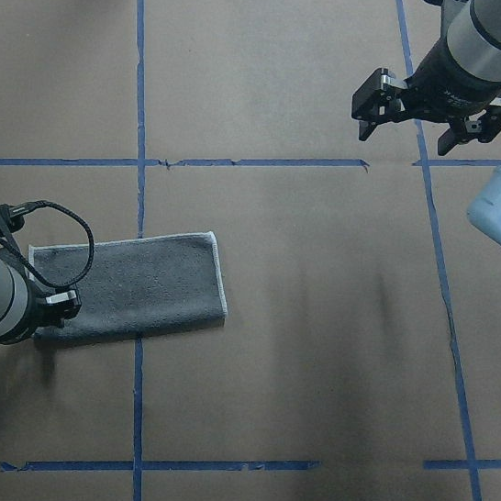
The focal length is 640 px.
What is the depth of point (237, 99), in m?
0.934
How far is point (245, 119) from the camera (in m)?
0.926
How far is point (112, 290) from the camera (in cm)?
82.1
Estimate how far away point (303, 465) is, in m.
0.759
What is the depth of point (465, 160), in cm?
90.3
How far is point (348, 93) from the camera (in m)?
0.939
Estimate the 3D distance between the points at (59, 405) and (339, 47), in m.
0.661
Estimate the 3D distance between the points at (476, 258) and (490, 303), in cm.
6.3
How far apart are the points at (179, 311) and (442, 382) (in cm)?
33.7
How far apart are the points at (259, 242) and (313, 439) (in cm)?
25.6
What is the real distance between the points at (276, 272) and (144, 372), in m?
0.215
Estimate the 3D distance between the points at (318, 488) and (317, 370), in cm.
13.7
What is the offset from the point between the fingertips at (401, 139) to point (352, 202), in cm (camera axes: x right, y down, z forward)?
-1.0, 6.3, 14.9
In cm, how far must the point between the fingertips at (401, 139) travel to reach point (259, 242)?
22.2
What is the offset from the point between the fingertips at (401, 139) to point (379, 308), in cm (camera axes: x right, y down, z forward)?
0.7, 20.3, 9.3
